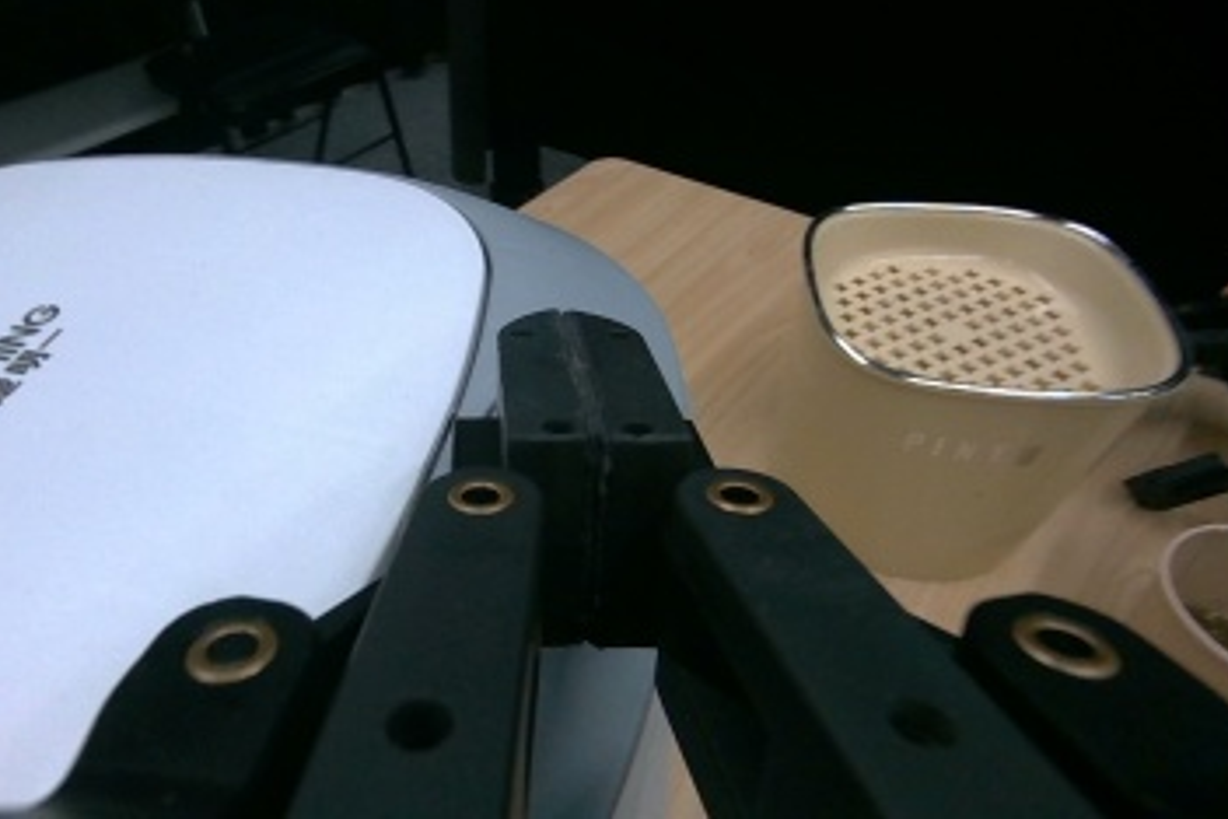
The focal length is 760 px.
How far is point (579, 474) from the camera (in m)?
0.083
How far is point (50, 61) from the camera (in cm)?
183.0
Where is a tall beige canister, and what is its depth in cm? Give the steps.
Position in the image: (988, 348)
Opposite edges: (811, 227), (1068, 484)
Span in pixels = sqrt((1068 - 811)^2 + (484 - 227)^2) = 363 px
Actual span ≈ 15.9 cm
Depth = focal length * actual span / span in pixels = 760 * 15.9 / 363 = 33.3 cm
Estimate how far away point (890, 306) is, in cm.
36.5
